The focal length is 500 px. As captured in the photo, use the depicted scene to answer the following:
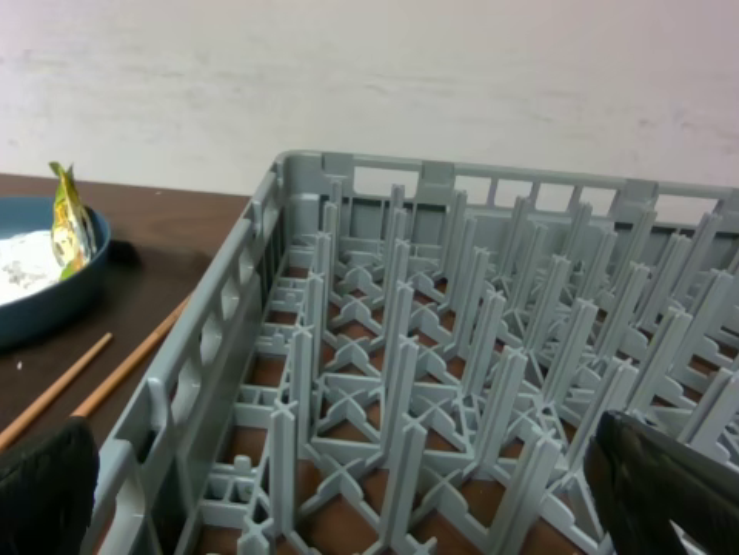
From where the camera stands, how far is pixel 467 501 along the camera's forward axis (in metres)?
0.28

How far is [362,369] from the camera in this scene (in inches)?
13.74

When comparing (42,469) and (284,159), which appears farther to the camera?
(284,159)

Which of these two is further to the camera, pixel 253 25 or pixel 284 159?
pixel 253 25

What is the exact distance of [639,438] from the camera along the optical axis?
86 millimetres

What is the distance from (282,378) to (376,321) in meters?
0.11

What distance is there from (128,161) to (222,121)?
135 millimetres

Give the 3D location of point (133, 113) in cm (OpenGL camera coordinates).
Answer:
(-27.8, 19.3, -56.5)

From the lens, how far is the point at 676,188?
48.1cm

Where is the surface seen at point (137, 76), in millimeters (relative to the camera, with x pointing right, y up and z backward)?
(-263, 228, -544)

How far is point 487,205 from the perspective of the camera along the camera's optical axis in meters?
0.50

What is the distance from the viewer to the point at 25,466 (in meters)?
0.07

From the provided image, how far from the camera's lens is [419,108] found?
21.92 inches

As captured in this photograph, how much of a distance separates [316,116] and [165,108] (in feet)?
0.58

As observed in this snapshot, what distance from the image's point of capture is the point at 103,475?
160 mm

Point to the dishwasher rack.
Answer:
(493, 278)

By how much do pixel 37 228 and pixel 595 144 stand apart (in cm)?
58.4

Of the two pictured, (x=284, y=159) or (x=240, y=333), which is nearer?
(x=240, y=333)
